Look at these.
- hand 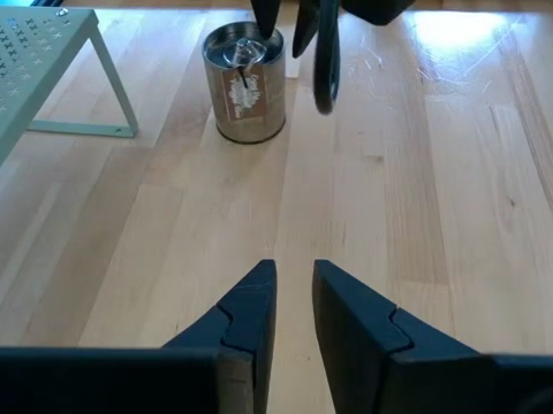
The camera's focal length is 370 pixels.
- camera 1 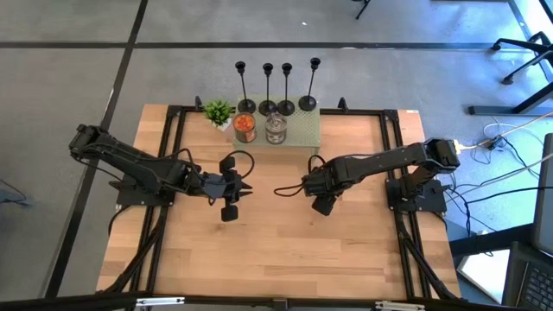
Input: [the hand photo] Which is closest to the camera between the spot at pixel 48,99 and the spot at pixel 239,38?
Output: The spot at pixel 239,38
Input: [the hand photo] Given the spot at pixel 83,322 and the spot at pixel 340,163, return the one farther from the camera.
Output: The spot at pixel 340,163
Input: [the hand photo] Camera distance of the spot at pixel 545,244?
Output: About 31.9 centimeters
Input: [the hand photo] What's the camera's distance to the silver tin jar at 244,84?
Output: About 32.0 centimeters
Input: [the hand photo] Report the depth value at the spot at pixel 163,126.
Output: About 40.8 centimeters
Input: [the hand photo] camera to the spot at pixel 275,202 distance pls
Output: About 34.8 centimeters
